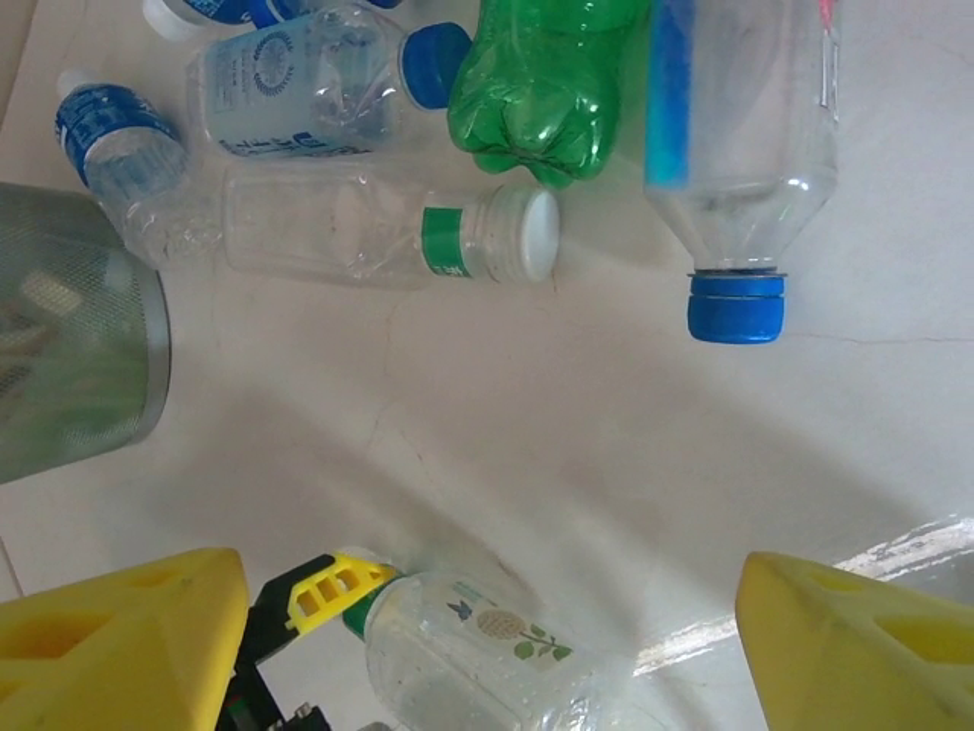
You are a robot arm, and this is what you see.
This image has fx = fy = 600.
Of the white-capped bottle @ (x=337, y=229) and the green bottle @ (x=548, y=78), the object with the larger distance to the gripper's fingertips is the white-capped bottle.
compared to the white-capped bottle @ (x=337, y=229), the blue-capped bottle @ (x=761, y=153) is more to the right in this shot.
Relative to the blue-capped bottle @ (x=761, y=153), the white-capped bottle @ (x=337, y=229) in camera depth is farther.
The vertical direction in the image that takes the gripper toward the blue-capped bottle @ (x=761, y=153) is up.
